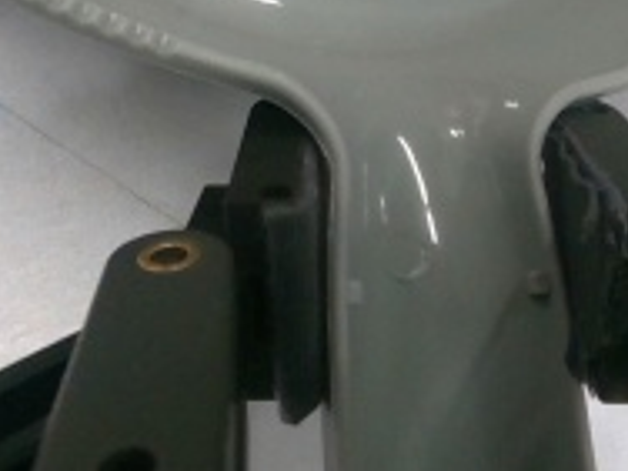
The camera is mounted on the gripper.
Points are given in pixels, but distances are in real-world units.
**What is the direct line distance between the point at (532, 332) and the point at (422, 319)? Tell me briefly.**
It's about 0.014 m.

**How far into the scene is the point at (422, 319), counting from the camera? Tell me briefly.**
Around 0.089 m.

**Could you work out the distance between the point at (499, 362) and the point at (449, 158)? Tell me briefly.**
approx 0.028 m

**Given 0.14 m, is the point at (449, 158) nearer the camera than that? Return a boolean.**
true

